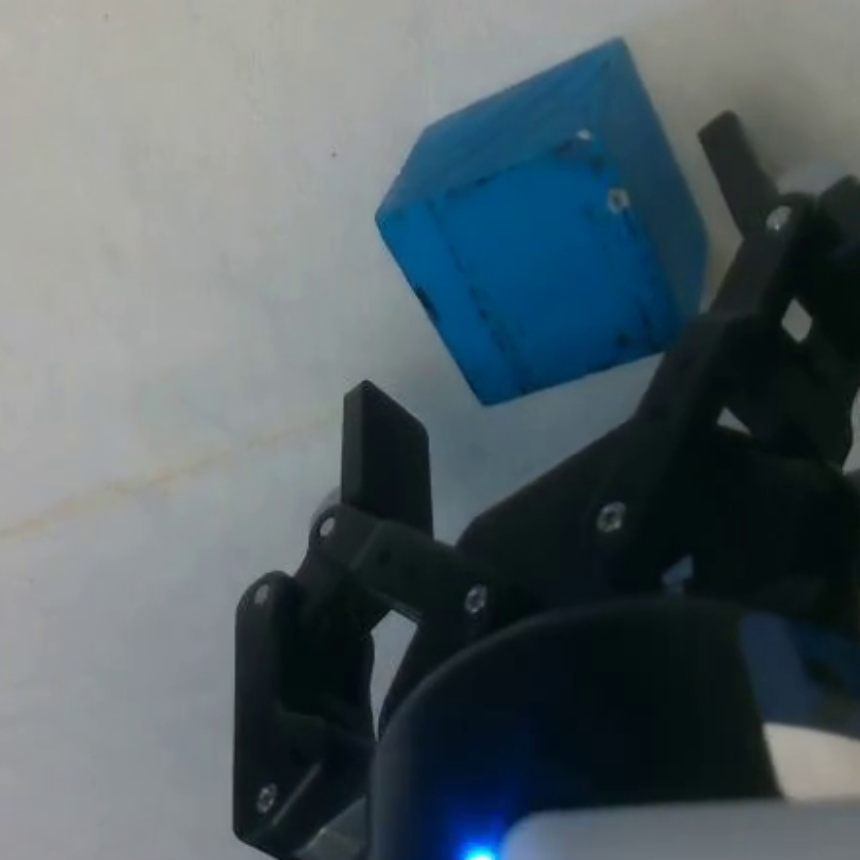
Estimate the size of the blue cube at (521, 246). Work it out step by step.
Actual size ≈ 6.5 cm
Endpoints: (416, 293), (682, 175)
Apparent size = √((682 - 416)² + (293 - 175)²) = 291 px
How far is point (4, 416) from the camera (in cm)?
36.5
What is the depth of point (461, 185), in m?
0.225
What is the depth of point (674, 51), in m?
0.249
